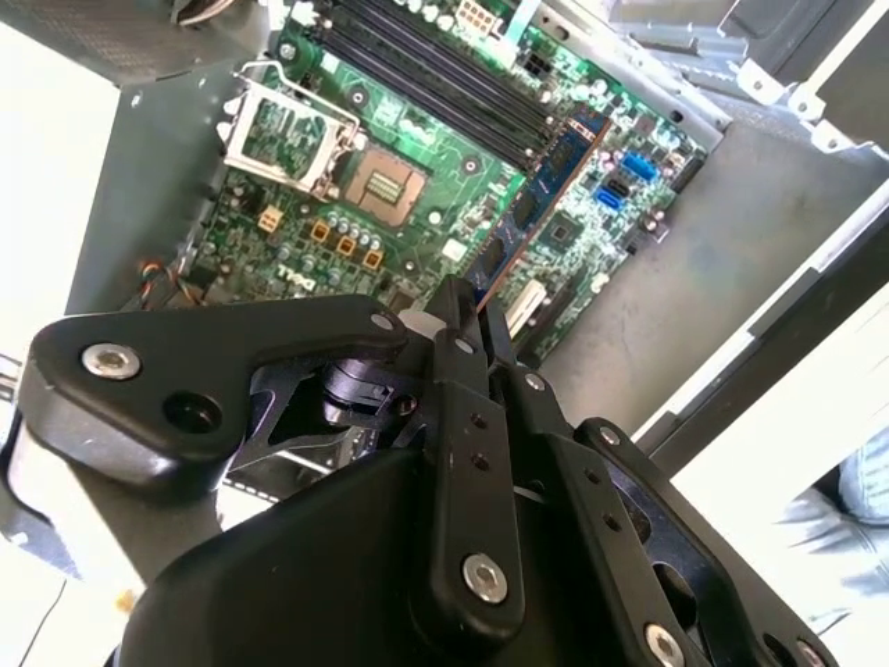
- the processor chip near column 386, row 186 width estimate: 4.0 cm
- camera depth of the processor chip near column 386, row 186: 33.5 cm
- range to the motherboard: 32.2 cm
